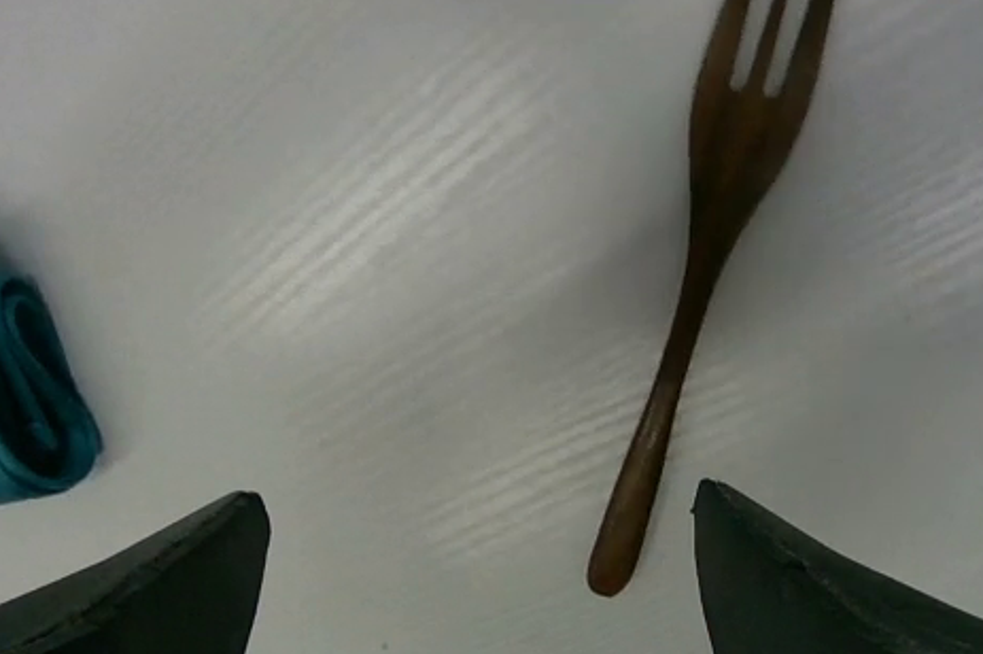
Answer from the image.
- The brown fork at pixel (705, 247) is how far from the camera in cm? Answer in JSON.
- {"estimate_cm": 18.7}
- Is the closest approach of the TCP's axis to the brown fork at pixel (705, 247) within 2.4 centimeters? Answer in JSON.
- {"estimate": false}
